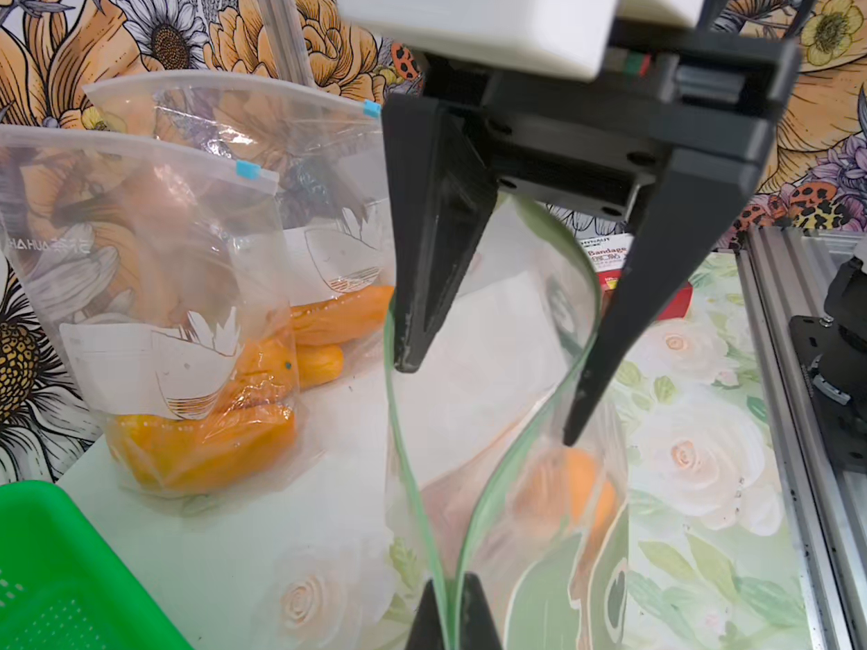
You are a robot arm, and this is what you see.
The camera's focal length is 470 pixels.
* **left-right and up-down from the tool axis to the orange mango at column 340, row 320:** Left by 13 cm, then down by 12 cm.
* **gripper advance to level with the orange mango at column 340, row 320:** 40 cm.
